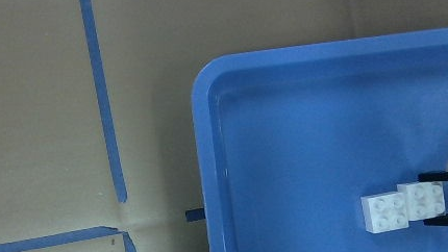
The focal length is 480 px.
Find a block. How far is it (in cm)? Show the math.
Position in the image: (384, 211)
Endpoints: (363, 216), (405, 209)
Size in the image = sqrt((405 - 363)^2 + (216 - 209)^2) = 43 px
Actual size ≈ 3.7 cm
Distance = focal length * actual size / size in the image = 480 * 3.7 / 43 = 41.3 cm
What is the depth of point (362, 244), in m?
0.449
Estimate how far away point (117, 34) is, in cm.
44.3
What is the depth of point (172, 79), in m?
0.444
